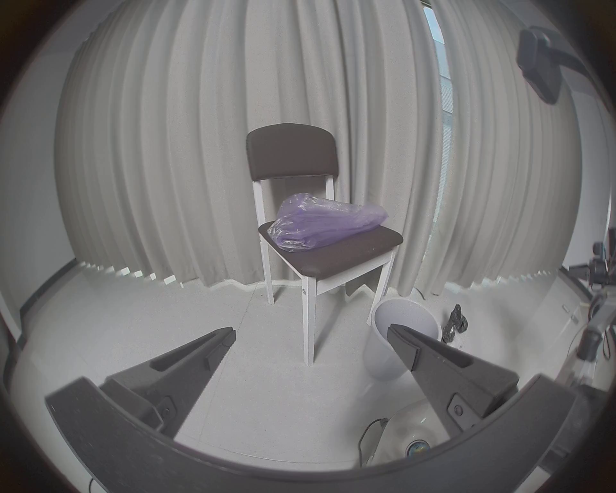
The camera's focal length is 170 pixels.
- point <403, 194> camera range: 614 millimetres
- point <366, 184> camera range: 605 millimetres
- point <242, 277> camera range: 910 millimetres
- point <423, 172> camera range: 580 millimetres
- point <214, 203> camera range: 740 millimetres
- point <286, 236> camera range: 372 millimetres
